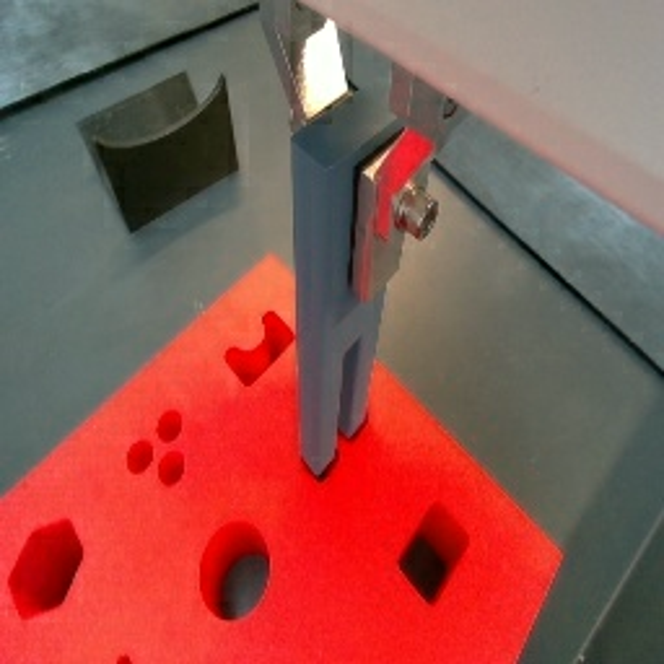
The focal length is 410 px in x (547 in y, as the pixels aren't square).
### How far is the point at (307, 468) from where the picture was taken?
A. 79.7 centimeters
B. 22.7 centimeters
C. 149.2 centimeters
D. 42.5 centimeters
B. 22.7 centimeters

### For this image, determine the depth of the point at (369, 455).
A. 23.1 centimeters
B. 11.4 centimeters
A. 23.1 centimeters

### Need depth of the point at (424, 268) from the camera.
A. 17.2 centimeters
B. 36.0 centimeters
B. 36.0 centimeters

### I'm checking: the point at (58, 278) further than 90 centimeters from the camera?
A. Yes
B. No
B. No

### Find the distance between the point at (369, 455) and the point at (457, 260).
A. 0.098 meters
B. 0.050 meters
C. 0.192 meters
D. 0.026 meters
C. 0.192 meters

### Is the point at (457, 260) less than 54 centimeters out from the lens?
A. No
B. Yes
B. Yes

